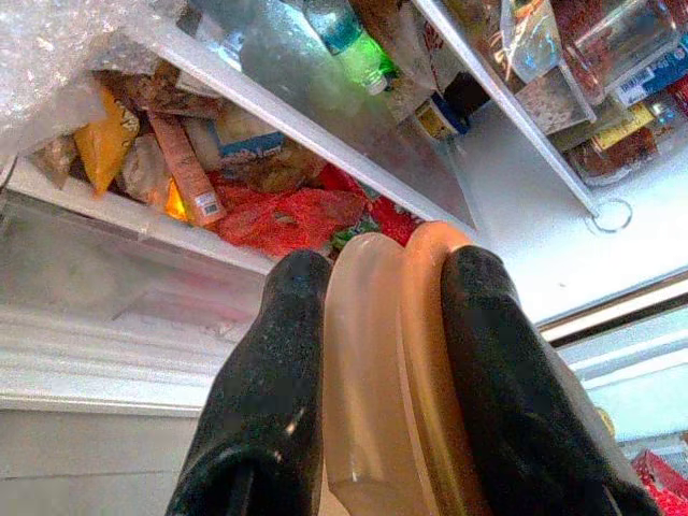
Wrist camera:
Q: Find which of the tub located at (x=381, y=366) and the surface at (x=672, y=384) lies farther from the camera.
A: surface at (x=672, y=384)
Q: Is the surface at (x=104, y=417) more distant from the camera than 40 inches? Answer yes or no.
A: No
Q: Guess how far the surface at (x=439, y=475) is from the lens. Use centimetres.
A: 6.1
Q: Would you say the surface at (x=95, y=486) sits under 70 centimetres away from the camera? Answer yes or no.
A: Yes
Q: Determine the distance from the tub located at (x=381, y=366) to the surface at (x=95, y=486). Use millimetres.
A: 639
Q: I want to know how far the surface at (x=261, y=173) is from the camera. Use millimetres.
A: 462
